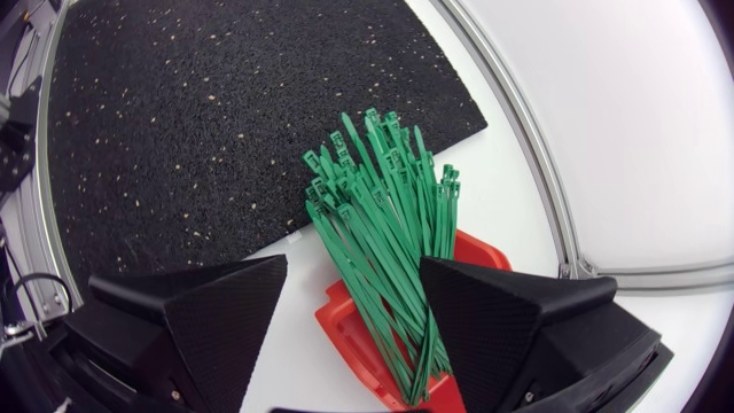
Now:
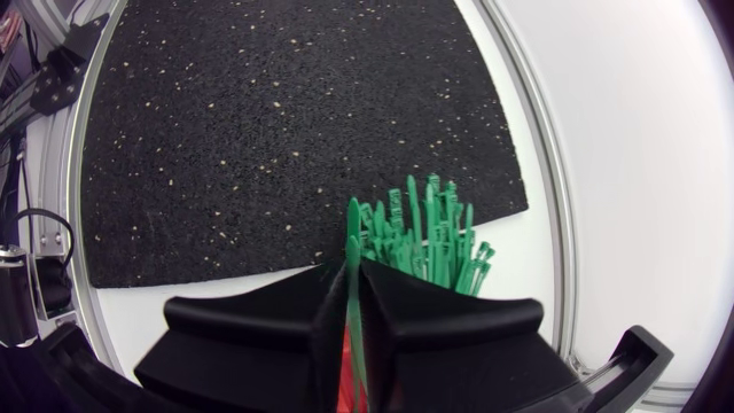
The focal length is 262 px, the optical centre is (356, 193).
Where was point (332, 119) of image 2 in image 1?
[266, 94]
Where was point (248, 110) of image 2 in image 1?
[187, 112]
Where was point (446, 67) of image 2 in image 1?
[366, 15]
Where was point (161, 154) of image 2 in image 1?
[121, 181]
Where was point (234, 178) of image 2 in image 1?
[192, 177]
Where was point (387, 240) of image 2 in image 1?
[339, 179]
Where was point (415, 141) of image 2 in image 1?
[352, 90]
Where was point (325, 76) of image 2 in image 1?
[249, 57]
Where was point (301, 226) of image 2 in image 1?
[265, 201]
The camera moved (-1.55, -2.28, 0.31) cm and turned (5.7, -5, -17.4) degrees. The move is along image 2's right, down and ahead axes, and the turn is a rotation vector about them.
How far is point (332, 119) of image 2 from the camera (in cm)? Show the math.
Match in image 1: (266, 94)
Lens distortion: too large to triangulate
Depth ≈ 26.6 cm
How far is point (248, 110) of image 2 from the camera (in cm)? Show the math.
Match in image 1: (187, 112)
Lens distortion: too large to triangulate
Depth ≈ 24.3 cm
